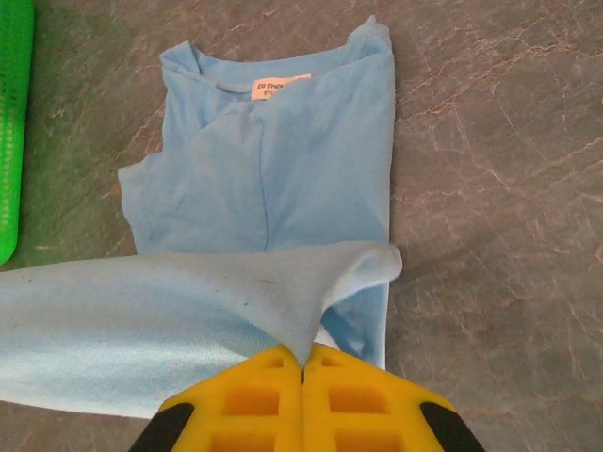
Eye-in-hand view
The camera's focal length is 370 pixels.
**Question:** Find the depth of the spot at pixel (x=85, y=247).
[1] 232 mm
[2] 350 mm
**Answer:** 2

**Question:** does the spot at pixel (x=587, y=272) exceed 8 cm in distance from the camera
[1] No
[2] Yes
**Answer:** 2

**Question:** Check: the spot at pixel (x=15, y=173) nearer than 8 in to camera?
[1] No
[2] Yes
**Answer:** 1

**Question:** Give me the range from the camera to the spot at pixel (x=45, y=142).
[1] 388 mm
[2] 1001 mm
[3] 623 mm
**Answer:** 1

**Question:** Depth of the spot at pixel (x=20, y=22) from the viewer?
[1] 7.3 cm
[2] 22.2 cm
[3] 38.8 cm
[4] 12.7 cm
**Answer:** 3

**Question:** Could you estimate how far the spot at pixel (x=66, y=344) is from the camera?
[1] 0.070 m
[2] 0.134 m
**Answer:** 2

